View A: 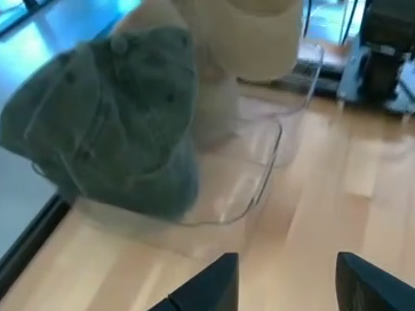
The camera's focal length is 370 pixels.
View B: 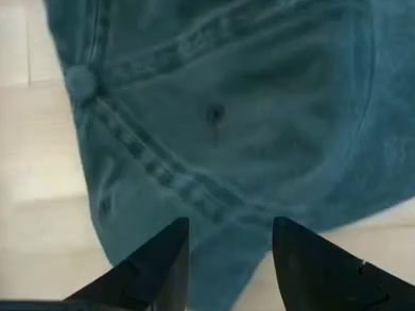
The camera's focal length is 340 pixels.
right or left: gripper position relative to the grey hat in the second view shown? left
